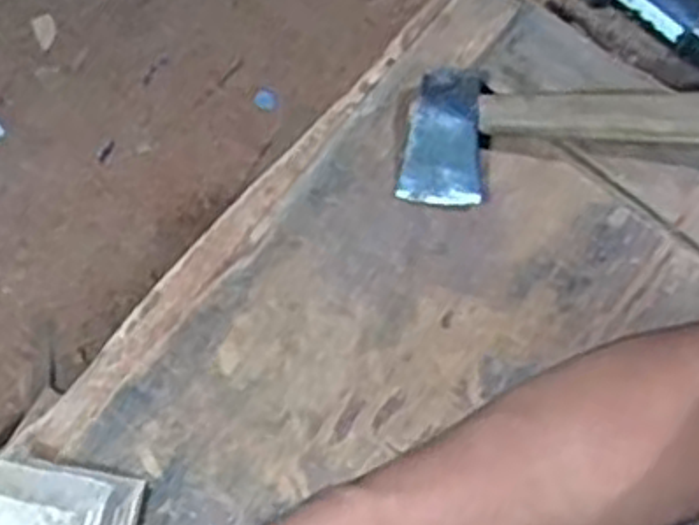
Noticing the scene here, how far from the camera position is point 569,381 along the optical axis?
442 mm

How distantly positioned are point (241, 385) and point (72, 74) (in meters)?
1.237

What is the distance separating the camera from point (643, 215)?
876mm

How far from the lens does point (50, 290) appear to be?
1816 mm

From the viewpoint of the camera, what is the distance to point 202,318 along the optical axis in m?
0.885

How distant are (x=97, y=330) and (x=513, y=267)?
108.2 centimetres

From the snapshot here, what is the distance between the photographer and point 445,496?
42.1cm

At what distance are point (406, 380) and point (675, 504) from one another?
430 millimetres

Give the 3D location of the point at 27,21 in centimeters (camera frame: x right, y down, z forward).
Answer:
(-58.8, -43.7, 196.5)

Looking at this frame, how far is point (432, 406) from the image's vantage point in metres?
0.846

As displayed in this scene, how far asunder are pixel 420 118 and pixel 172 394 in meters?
0.316

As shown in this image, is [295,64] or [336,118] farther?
[295,64]

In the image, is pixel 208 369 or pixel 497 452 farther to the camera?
pixel 208 369

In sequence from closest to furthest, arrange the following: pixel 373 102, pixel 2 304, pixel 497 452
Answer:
pixel 497 452 < pixel 373 102 < pixel 2 304

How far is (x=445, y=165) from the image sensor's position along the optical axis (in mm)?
886

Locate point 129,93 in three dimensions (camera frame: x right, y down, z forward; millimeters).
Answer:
(-397, -302, 1924)

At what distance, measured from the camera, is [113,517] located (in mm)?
804

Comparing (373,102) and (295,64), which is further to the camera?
(295,64)

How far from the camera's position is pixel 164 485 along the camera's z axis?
847 mm

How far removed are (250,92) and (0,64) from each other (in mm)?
463

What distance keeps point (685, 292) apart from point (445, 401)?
0.225 meters

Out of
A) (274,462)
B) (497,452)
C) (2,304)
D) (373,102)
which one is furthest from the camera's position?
(2,304)

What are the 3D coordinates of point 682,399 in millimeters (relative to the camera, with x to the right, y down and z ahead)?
(140, 58, 423)
